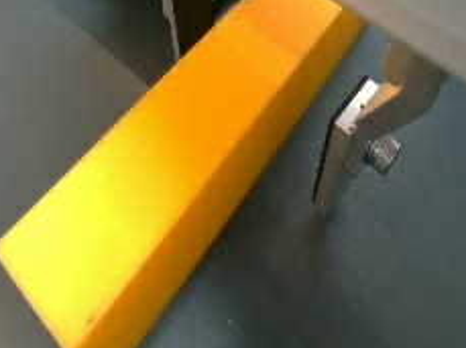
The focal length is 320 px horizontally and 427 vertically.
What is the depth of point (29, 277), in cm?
8.9
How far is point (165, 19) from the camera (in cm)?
19.1
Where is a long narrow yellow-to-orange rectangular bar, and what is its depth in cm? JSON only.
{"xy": [102, 255], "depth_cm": 9.3}
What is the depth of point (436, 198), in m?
0.146
